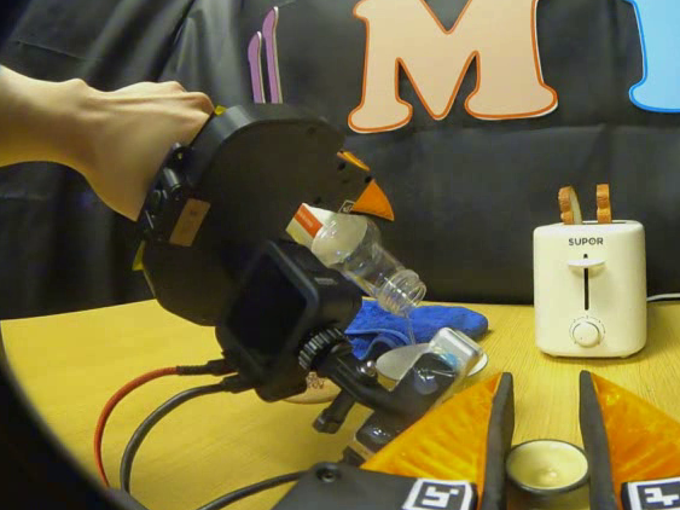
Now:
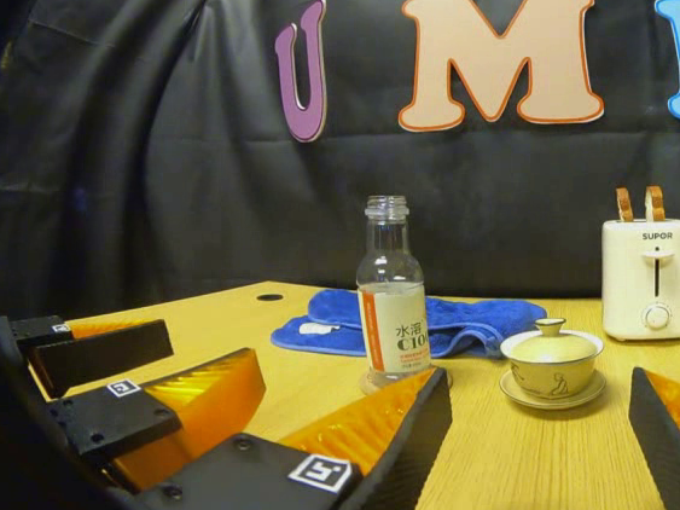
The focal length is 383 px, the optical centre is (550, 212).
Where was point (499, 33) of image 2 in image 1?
[447, 28]
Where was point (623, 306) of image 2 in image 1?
[554, 319]
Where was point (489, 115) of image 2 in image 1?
[437, 113]
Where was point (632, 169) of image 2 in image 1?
[588, 166]
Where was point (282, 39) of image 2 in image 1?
[252, 46]
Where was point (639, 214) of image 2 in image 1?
[588, 215]
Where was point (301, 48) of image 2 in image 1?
[264, 55]
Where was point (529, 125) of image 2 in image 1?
[478, 121]
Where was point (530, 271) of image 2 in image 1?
[484, 275]
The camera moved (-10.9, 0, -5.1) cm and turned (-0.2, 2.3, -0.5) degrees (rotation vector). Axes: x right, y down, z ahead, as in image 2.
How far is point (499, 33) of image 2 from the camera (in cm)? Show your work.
In image 1: (447, 28)
Lens distortion: too large to triangulate
Depth ≈ 65.8 cm
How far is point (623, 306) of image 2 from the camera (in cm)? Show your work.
In image 1: (554, 319)
Lens distortion: too large to triangulate
Depth ≈ 46.5 cm
